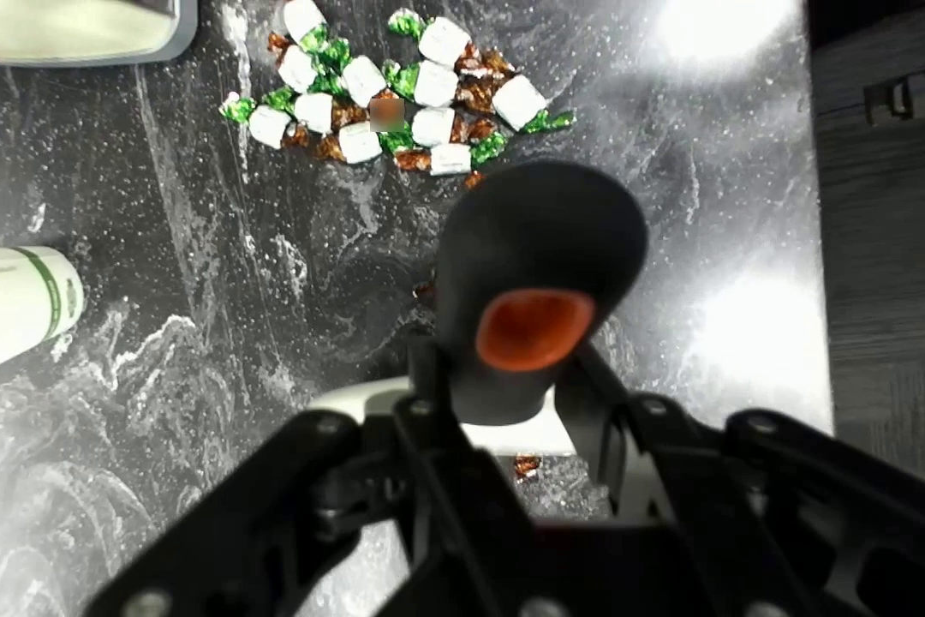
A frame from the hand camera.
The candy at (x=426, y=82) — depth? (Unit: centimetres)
approx. 33.4 centimetres
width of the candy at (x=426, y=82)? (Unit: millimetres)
approx. 21 millimetres
